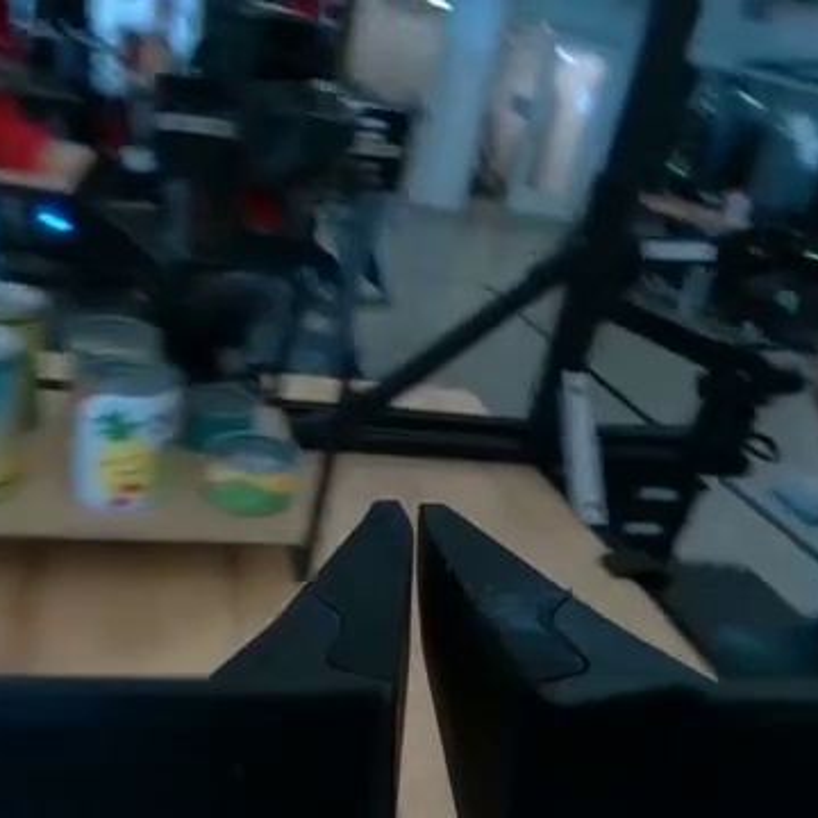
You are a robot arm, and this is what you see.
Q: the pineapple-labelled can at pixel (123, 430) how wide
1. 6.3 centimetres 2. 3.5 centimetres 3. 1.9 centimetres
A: 1. 6.3 centimetres
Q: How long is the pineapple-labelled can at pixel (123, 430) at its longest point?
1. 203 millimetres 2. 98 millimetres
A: 2. 98 millimetres
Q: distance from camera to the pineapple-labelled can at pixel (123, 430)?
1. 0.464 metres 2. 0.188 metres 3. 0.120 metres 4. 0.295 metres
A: 1. 0.464 metres
